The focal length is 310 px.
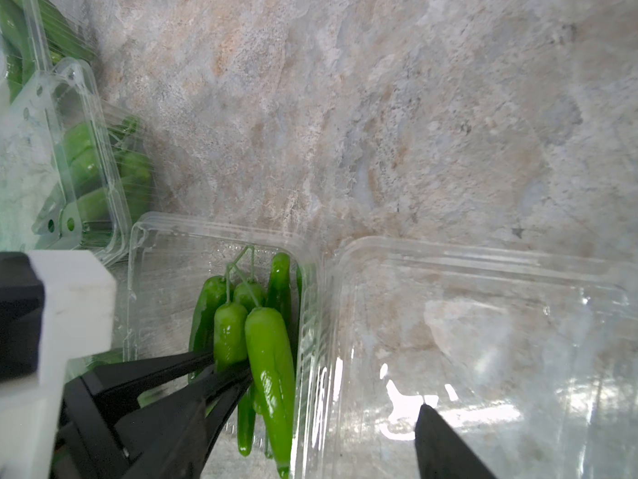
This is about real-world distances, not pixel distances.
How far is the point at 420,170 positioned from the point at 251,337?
12.9cm

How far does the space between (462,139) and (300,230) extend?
0.345 ft

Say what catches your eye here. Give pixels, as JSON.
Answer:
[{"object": "open clear container", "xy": [176, 266]}]

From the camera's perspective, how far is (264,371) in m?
0.172

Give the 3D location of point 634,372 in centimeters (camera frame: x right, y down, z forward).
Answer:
(13.7, 5.4, 13.5)

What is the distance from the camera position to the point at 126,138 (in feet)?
0.804

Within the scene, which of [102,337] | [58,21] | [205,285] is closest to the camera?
[102,337]

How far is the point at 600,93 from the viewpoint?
0.137 m

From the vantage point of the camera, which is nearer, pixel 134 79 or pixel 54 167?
pixel 54 167

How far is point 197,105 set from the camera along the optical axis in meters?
0.237

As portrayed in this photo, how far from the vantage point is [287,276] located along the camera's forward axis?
193mm

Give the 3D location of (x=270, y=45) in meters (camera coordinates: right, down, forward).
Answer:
(-0.033, -0.121, 0.208)

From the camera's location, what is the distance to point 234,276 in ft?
0.742

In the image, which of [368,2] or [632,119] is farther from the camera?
[368,2]

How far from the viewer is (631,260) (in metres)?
0.134

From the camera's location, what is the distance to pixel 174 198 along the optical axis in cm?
25.1

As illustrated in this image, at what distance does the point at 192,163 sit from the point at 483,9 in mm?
208

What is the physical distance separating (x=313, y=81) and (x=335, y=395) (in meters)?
0.187
